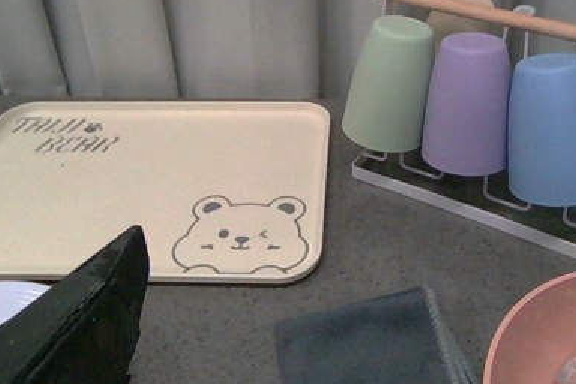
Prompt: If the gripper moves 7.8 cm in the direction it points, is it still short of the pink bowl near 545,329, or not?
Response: yes

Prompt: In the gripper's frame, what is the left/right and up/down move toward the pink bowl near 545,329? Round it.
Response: The sideways and vertical offset from the gripper's axis to the pink bowl near 545,329 is 12 cm to the right and 22 cm down.

